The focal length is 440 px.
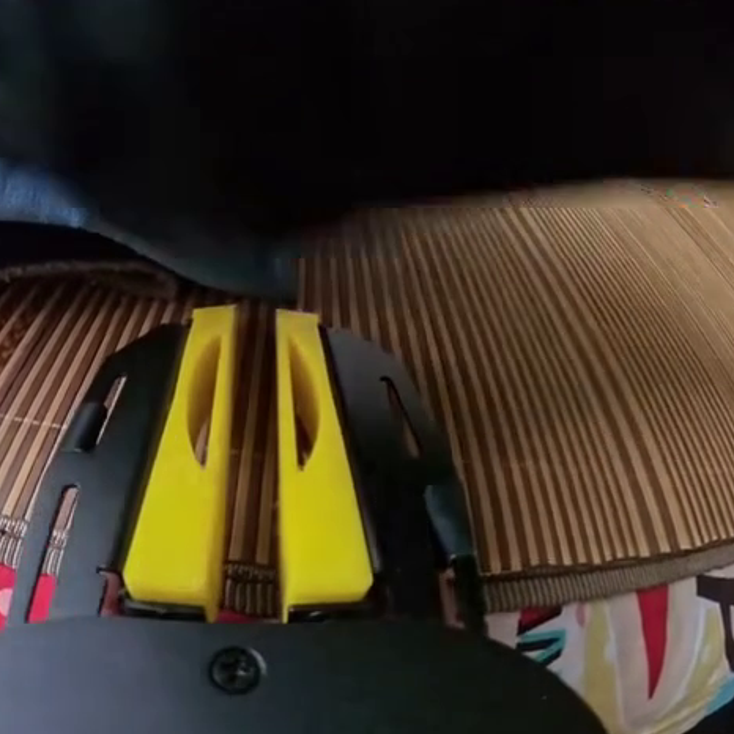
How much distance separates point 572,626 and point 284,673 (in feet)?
0.581

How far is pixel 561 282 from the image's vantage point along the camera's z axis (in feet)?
1.067

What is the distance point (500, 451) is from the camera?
0.206 meters

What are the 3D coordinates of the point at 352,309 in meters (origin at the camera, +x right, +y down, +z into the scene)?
(-0.007, -0.030, 0.237)

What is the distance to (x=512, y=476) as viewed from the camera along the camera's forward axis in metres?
0.199

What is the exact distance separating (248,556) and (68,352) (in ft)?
0.417

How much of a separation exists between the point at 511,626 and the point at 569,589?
0.035 m

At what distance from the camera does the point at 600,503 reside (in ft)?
0.682

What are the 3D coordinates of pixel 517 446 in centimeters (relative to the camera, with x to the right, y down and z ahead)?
(7.3, 3.8, 21.1)

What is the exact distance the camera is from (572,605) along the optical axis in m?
0.176

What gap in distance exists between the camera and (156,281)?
198 mm

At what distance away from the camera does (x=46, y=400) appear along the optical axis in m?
0.159

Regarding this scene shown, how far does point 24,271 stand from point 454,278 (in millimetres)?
248

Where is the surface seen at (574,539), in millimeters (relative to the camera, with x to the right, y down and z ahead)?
(96, 77, 188)

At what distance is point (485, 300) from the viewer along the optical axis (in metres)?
0.278

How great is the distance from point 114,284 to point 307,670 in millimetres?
207

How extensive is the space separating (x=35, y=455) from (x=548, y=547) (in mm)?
216

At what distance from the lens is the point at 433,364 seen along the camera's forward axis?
22.9 centimetres
